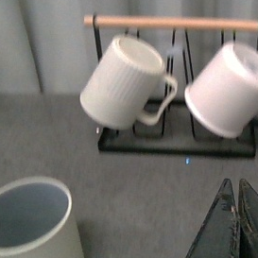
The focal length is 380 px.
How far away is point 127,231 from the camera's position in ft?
1.443

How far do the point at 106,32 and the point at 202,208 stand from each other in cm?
27.8

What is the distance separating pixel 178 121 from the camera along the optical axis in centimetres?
59.8

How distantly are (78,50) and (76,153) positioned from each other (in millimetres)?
194

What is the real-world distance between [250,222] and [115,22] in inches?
18.13

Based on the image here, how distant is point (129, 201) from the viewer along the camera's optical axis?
0.478 meters

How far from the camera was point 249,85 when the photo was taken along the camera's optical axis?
0.416m

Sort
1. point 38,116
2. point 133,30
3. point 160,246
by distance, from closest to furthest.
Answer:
point 160,246 < point 133,30 < point 38,116

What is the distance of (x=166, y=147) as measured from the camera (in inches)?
21.32

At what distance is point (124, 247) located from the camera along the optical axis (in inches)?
16.67

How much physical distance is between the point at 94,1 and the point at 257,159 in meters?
0.348

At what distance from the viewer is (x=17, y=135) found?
24.28 inches

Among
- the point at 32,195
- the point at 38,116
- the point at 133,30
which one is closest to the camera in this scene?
the point at 32,195

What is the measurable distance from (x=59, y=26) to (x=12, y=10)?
2.98 inches

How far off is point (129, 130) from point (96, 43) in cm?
14.3

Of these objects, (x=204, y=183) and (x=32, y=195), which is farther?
(x=204, y=183)

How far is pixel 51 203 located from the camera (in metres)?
0.384

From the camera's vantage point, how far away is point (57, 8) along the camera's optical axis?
62.7 centimetres

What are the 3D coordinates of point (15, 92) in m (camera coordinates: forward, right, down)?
(0.728, -0.204, -0.067)

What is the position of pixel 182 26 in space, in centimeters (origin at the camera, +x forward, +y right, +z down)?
(48.5, 7.0, -13.6)

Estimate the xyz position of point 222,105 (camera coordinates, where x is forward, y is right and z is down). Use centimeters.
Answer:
(43.9, 11.2, -2.8)

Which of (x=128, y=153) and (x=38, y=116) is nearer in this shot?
(x=128, y=153)

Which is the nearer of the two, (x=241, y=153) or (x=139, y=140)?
(x=241, y=153)
